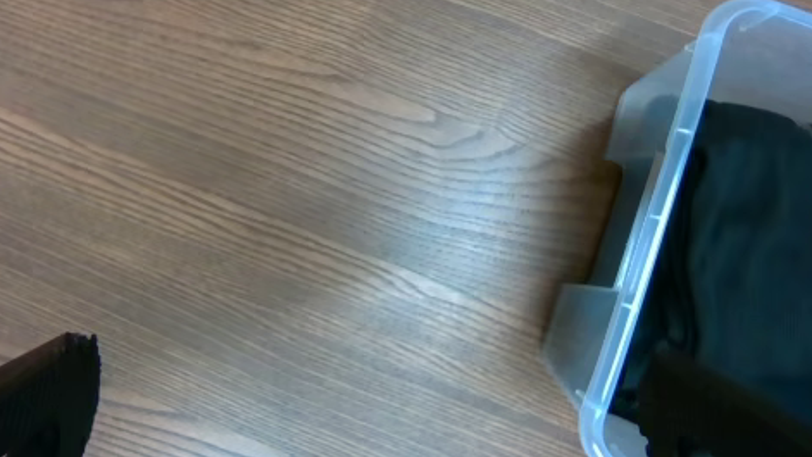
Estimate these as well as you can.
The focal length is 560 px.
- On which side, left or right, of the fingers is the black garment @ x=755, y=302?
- It's right for the black garment @ x=755, y=302.
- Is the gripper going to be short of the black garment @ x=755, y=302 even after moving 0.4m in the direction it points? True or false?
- False.
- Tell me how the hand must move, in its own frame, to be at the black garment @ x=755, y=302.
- The gripper should go 8.8in right, 5.3in down and 7.1in forward.
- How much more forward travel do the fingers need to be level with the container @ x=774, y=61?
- About 10.7in.
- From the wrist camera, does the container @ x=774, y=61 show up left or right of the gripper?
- For the container @ x=774, y=61, it's right.
